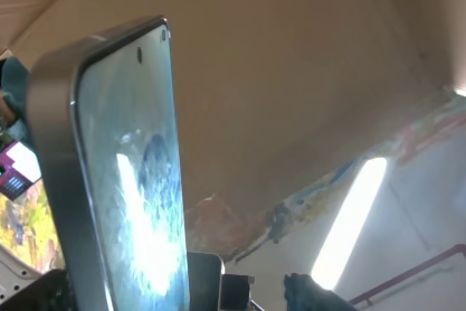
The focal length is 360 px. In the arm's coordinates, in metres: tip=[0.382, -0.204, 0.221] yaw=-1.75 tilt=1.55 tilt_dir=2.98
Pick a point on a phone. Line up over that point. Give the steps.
Phone: pixel (100, 96)
Where the gripper would land: (157, 265)
Offset right in the picture ≈ 0.024 m (as if seen from straight overhead; perspective puts the point's pixel left of the landing spot)
Offset up in the picture ≈ 0.010 m
Picture right, in the arm's axes = (cos(yaw), sin(yaw)) = (cos(-1.75), sin(-1.75)) = (-0.178, -0.984)
Picture up, in the arm's axes = (-sin(yaw), cos(yaw)) = (0.984, -0.178)
Move = offset right · picture right + offset up · picture up = 0.024 · (-0.178, -0.984) + 0.010 · (0.984, -0.178) = (0.006, -0.025) m
New position = tip + move = (0.382, -0.204) + (0.006, -0.025) = (0.388, -0.229) m
Distance to move = √(0.006² + (-0.025)²) = 0.026 m
Lined up to begin with (within 0.02 m)? 0.026 ≥ 0.02, so no
